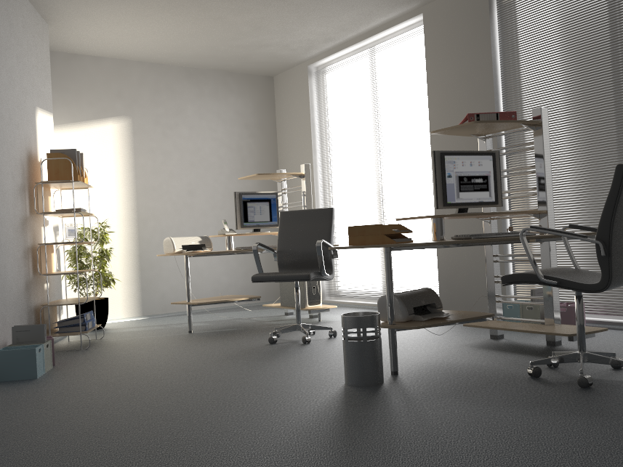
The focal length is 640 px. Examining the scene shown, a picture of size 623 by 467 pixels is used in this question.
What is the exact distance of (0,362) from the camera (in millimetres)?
4074

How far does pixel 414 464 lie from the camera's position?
2.16m

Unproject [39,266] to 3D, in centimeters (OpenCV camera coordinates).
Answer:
(-230, 28, 548)

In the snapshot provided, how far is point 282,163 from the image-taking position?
8.47 meters

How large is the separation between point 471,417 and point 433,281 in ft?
12.8

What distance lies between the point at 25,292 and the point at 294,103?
4.27 meters

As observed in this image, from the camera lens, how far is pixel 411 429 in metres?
2.56

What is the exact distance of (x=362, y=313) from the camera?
355 cm

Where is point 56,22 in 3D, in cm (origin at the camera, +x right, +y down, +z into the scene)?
(-242, -201, 614)

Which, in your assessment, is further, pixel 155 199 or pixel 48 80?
pixel 155 199

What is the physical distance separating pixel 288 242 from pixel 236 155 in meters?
3.11

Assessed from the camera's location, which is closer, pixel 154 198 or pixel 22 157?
pixel 22 157

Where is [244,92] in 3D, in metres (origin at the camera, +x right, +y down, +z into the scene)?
(-0.86, -1.81, 8.30)

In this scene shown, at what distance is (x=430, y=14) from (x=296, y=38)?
1546mm

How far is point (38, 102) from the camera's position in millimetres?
5713

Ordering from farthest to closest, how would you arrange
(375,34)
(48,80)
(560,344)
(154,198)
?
(154,198), (375,34), (48,80), (560,344)

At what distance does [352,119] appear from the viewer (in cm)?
750

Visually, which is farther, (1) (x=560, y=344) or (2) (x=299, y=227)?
(2) (x=299, y=227)

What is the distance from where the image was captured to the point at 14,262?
484 cm

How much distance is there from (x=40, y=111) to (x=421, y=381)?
4.26 metres

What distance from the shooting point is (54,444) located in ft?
8.68

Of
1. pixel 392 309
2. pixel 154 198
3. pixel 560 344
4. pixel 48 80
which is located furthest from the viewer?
pixel 154 198

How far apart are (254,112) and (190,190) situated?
4.56 feet
